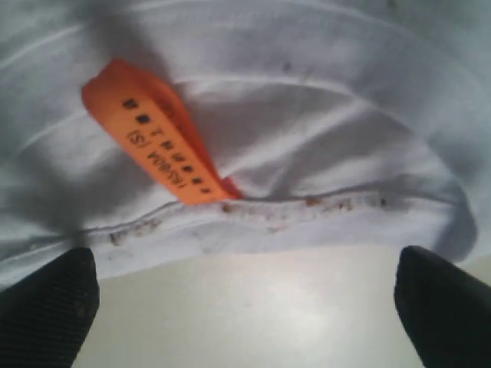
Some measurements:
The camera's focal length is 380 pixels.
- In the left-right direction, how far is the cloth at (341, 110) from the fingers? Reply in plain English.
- Measured left/right from the fingertips, the cloth at (341, 110) sits 24 mm right.
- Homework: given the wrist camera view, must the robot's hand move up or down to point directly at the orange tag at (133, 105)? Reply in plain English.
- From the wrist cam's viewpoint, getting the tool on the orange tag at (133, 105) means going up.
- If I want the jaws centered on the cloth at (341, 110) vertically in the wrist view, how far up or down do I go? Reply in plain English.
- To bring the jaws onto the cloth at (341, 110) vertically in the wrist view, the gripper should travel 53 mm up.
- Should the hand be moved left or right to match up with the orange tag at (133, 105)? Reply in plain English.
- To reach the orange tag at (133, 105), the hand has to go left.
